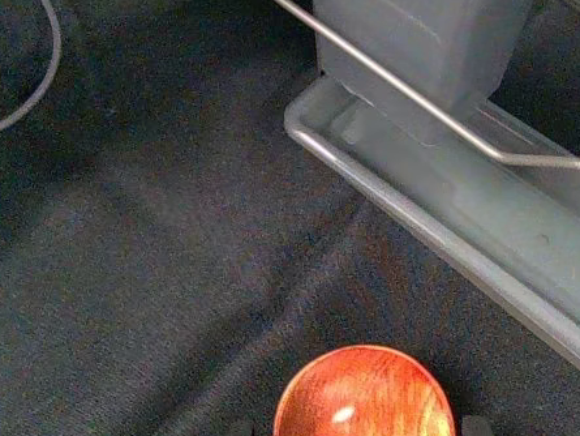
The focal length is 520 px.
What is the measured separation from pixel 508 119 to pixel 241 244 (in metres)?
0.129

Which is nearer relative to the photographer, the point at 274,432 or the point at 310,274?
the point at 274,432

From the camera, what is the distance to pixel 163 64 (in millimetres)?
279

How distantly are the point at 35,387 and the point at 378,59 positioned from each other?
184 mm

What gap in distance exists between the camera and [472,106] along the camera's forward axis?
0.573ft

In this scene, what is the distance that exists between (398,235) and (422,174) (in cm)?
2.9

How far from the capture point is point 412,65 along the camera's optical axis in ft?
0.518

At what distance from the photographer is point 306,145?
23.3 centimetres

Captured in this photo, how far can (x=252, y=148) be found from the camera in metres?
0.251

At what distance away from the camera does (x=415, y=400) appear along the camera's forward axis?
0.168m

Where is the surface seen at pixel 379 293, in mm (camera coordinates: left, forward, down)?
(-38, 212, 31)

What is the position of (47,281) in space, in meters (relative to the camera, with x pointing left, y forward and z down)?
(0.106, 0.231, 0.028)

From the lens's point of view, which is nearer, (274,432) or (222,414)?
(274,432)

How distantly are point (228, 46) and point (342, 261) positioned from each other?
0.137 m

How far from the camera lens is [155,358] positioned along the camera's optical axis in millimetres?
211

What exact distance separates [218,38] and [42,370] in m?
0.185

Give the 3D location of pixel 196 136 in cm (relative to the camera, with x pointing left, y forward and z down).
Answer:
(4.5, 25.7, -4.0)

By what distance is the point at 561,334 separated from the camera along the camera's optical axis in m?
0.183

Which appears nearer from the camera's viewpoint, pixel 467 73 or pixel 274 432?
pixel 467 73

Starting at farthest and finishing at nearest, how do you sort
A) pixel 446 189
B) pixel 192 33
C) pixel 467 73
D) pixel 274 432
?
pixel 192 33, pixel 446 189, pixel 274 432, pixel 467 73

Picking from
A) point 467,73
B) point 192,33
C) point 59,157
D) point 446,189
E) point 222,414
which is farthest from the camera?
point 192,33

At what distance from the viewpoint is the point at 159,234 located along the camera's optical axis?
9.28 inches
